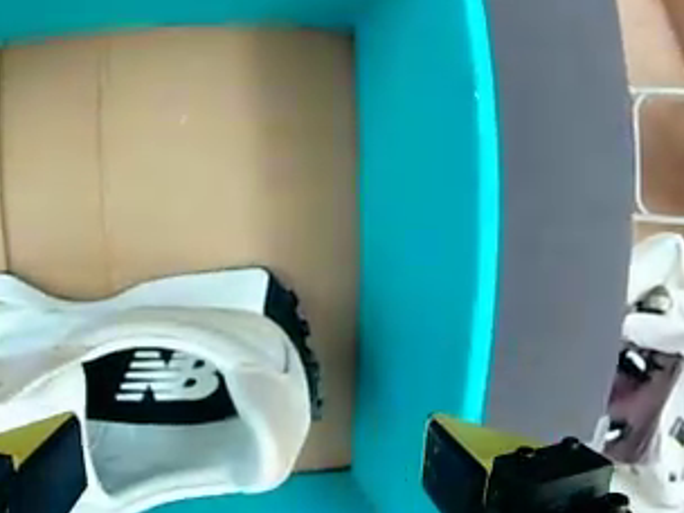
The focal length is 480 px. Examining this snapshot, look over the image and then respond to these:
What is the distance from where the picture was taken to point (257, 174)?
259mm

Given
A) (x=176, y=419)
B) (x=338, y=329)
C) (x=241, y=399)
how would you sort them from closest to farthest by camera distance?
(x=241, y=399) < (x=176, y=419) < (x=338, y=329)

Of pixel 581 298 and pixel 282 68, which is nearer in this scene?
pixel 282 68

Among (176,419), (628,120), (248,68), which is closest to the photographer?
(176,419)

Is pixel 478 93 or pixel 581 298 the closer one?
pixel 478 93

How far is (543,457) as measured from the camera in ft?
0.26

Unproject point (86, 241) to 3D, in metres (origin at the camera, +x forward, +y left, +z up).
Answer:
(0.241, 0.143, 0.008)

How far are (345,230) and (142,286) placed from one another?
0.12 meters

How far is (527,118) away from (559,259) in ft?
0.34

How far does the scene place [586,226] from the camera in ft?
1.07

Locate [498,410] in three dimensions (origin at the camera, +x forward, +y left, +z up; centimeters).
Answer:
(33.3, -12.1, -11.5)

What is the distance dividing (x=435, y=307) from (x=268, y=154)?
5.25 inches

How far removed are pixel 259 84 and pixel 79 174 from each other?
0.11 m

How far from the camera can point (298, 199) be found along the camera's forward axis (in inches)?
10.50

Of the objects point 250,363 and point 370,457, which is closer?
point 250,363

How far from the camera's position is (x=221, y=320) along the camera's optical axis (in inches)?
7.95

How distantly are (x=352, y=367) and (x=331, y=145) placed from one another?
0.14m

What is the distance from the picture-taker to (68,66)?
0.22 metres

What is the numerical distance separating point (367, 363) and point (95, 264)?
166 mm

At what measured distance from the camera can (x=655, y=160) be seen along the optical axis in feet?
4.16

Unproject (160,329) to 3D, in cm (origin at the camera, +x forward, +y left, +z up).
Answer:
(17.8, 7.1, -3.0)

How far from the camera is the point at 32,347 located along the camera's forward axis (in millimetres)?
178

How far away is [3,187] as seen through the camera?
0.735ft
